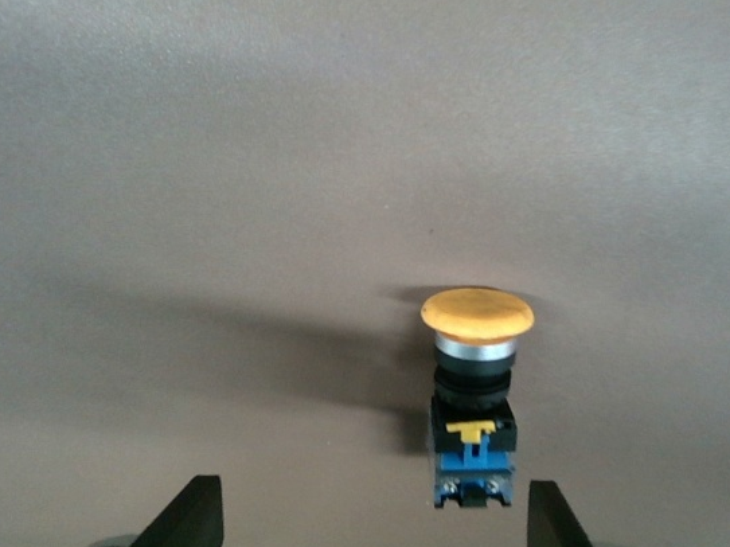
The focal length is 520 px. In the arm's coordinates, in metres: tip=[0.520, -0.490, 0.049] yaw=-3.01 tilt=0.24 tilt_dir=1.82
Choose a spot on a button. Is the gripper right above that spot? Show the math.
Button: pixel (472, 409)
Spot straight below the gripper: (379, 418)
Error right in the image ≈ 0.034 m
Error up in the image ≈ 0.021 m
Image right, in the arm's axes = (cos(yaw), sin(yaw)) = (cos(-3.01), sin(-3.01)) = (-0.991, -0.131)
Image up, in the arm's axes = (-sin(yaw), cos(yaw)) = (0.131, -0.991)
Move = error right · image right + error up · image up = 0.034 · (-0.991, -0.131) + 0.021 · (0.131, -0.991) = (-0.031, -0.025) m
New position = tip + move = (0.520, -0.490) + (-0.031, -0.025) = (0.489, -0.515) m
Length of the move = √((-0.031)² + (-0.025)²) = 0.040 m
Lined up (within 0.02 m)? 0.040 ≥ 0.02, so no
